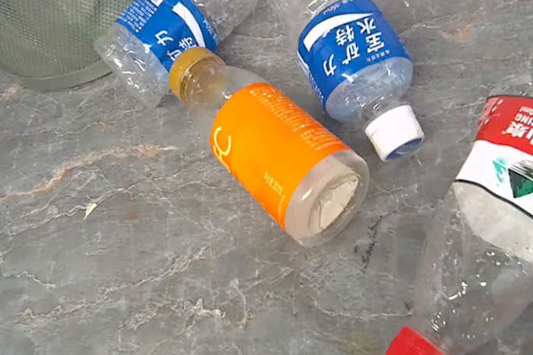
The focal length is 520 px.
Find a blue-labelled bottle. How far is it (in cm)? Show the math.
Position in the image: (354, 55)
Edges: (298, 54), (380, 11)
Size in pixels = √((380 - 298)² + (54 - 11)²) = 93 px
Real size ≈ 5.6 cm
Distance = focal length · real size / size in pixels = 520 · 5.6 / 93 = 31.3 cm
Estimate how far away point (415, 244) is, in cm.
30.8
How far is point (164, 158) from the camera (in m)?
0.386
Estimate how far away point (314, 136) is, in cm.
29.1
